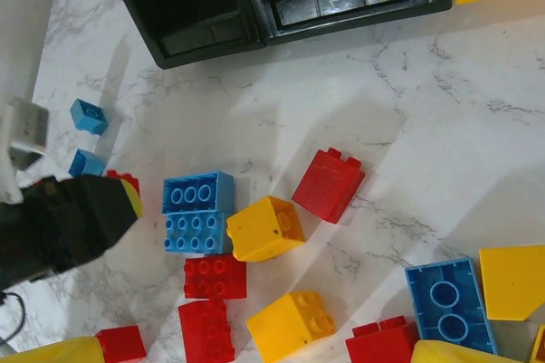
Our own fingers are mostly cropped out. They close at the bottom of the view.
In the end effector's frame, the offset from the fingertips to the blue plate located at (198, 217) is 4.7 cm to the left, 4.3 cm down and 18.5 cm forward.
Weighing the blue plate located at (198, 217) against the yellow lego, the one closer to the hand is the yellow lego.
